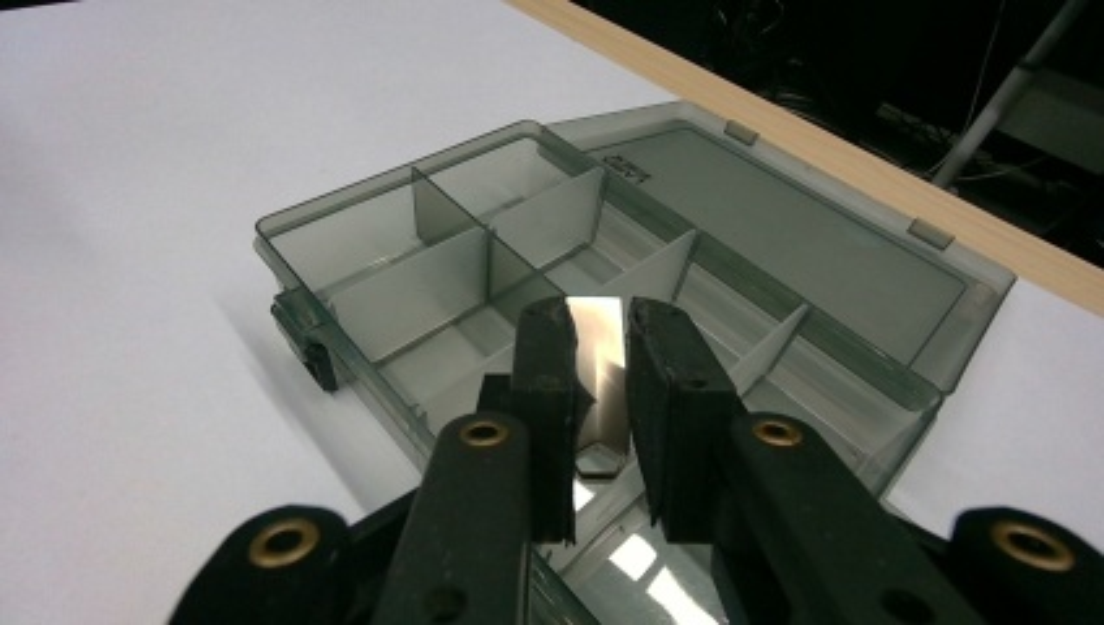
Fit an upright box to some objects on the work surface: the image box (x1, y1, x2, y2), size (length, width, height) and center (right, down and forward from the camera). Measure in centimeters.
1. gray plastic compartment box: [258, 104, 1013, 492]; [27.4, 19.7, 4.3]; [5.4, -1.9, 23.0] cm

